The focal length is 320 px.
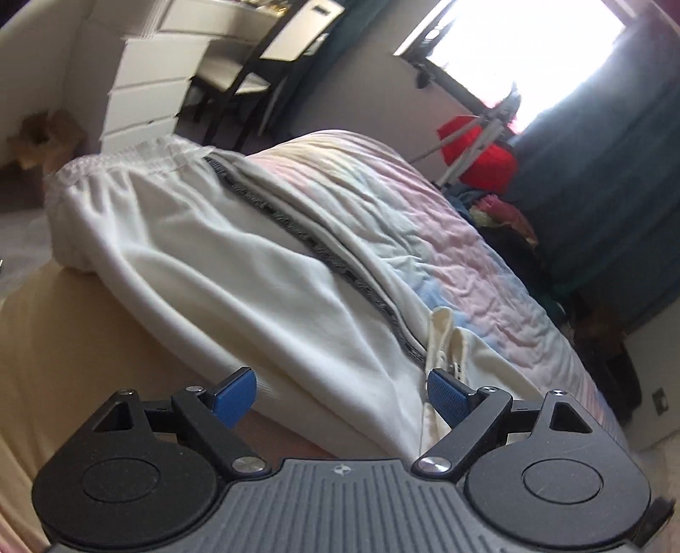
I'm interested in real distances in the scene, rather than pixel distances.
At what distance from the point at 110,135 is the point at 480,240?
1208 mm

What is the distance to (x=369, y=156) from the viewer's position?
2.000 ft

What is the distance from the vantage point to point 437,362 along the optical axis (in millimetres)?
361

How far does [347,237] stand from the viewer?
0.33 m

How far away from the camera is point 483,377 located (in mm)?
405

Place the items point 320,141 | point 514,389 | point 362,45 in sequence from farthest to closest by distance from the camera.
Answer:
1. point 362,45
2. point 320,141
3. point 514,389

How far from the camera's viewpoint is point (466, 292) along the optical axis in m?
0.56

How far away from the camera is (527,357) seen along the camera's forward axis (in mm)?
593

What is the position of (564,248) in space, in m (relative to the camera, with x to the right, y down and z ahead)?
(1.359, -0.299, 1.569)

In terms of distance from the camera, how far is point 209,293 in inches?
7.76

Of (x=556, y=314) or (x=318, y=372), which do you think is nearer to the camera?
(x=318, y=372)

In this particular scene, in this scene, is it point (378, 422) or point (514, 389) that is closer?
point (378, 422)

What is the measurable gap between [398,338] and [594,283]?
1957mm

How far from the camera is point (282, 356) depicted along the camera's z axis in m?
0.21

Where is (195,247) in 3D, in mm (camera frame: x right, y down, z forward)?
(-112, -38, 220)

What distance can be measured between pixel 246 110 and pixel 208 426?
81.82 inches

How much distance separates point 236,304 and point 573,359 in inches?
38.09

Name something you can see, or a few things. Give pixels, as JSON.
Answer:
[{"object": "elastic waistband", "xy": [127, 166]}]
